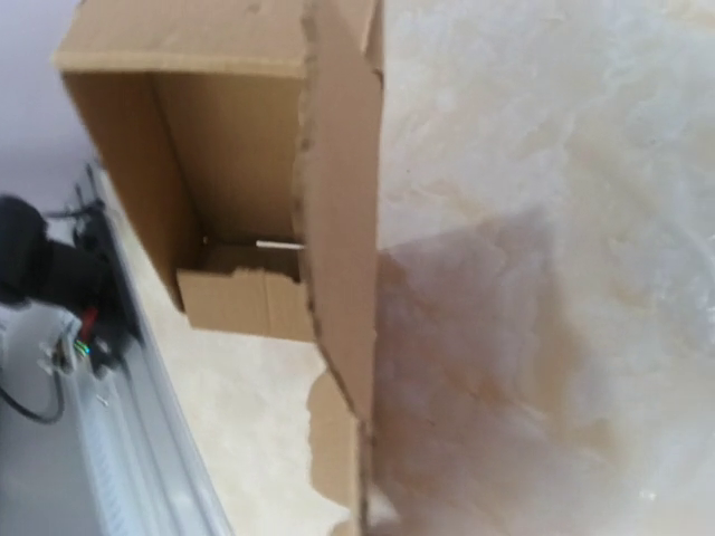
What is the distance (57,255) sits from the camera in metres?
0.478

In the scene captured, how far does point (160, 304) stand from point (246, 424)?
157 millimetres

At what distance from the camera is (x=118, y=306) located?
480 mm

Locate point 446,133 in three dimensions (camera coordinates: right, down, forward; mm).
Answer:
(52, -74, 307)

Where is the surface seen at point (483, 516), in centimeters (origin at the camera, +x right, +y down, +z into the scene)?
(5.7, 10.7, 23.1)

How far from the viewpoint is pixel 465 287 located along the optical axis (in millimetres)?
272

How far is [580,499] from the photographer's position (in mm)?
207

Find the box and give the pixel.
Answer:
(223, 169)

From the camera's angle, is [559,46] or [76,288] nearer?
[559,46]

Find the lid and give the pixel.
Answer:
(341, 223)

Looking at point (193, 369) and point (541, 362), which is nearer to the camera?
point (541, 362)

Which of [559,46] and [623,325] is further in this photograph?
[559,46]

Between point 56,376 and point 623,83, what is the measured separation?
0.568 metres

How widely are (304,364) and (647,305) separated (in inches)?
7.43

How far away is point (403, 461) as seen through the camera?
265 millimetres

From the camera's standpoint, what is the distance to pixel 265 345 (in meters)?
0.351

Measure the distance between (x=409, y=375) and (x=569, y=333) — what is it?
0.271 ft

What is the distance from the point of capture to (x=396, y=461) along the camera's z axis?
268 millimetres

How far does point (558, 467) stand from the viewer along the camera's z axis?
0.714ft
